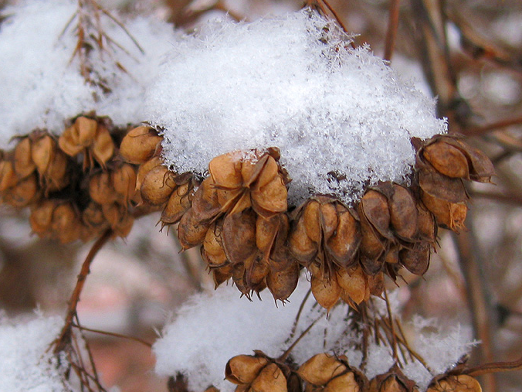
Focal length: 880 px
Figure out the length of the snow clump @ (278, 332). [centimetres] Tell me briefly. Around 4.7 cm, longest side.
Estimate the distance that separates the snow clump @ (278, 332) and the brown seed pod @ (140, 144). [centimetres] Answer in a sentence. It comes to 3.6 cm.
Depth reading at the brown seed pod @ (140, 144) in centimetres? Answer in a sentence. It's 11.2 cm away.
